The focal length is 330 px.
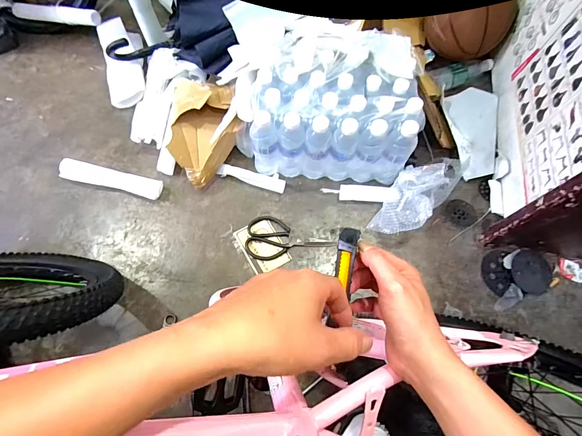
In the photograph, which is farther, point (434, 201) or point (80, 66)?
point (80, 66)

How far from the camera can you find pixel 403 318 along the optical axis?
305mm

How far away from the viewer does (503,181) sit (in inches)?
33.55

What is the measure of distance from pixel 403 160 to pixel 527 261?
1.240ft

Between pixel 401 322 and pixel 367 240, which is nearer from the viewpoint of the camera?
pixel 401 322

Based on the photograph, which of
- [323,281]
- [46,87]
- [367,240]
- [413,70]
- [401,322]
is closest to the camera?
[323,281]

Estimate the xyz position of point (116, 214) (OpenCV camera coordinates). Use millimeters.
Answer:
(-440, -10, 837)

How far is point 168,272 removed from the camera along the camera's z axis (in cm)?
78.4

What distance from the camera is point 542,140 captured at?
73.5cm

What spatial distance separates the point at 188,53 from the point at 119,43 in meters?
0.18

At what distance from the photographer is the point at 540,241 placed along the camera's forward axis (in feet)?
2.51

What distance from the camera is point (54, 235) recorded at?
80.3 centimetres

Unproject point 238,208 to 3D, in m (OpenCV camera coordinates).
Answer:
(-0.136, -0.025, 0.854)

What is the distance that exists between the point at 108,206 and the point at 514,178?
39.88 inches

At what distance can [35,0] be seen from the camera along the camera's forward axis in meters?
1.00

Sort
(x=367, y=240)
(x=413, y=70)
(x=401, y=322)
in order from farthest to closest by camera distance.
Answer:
(x=367, y=240) > (x=413, y=70) > (x=401, y=322)

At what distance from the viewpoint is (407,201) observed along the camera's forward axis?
753 mm

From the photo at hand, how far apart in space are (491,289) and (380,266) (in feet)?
1.98

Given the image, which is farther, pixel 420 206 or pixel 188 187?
pixel 188 187

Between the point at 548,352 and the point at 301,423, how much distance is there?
0.52 metres

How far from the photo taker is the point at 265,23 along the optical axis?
30.38 inches

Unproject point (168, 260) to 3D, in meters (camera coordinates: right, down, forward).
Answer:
(-0.293, 0.101, 0.795)

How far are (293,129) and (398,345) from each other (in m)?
0.52
